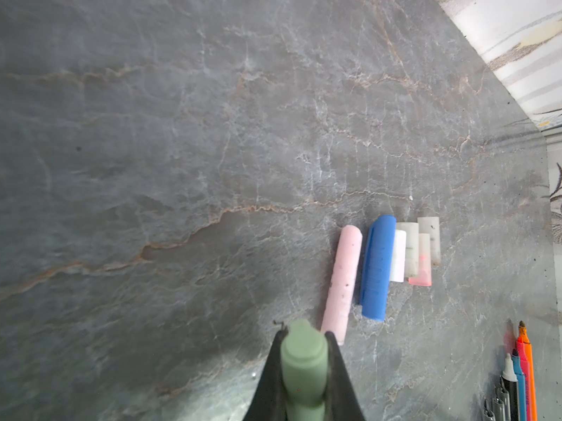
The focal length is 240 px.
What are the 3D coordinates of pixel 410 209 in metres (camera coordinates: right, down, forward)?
(0.103, -0.001, 0.177)

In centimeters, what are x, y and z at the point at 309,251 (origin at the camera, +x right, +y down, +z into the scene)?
(1.6, 2.1, 12.6)

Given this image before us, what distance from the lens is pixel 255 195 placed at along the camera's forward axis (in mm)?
112

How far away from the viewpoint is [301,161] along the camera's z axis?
126 millimetres

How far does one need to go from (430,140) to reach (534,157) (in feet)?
1.411

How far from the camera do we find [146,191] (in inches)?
3.58

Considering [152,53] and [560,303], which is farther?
[560,303]

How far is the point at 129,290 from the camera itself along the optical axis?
0.087 metres

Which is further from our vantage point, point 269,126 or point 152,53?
point 269,126

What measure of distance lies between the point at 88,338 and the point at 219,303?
0.040m

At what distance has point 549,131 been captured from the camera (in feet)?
1.708

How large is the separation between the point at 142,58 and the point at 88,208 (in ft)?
0.177

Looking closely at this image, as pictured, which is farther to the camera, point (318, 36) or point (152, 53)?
point (318, 36)

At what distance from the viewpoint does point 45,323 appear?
3.03 inches

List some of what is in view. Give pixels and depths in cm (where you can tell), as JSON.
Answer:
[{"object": "green pen cap", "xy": [304, 364]}, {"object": "pink cap", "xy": [342, 281], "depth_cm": 12.2}, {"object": "blue cap", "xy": [377, 266], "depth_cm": 13.4}]

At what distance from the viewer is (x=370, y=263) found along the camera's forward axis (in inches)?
5.37

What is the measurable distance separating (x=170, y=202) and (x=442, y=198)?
0.223m

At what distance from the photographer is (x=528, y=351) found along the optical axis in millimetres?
282
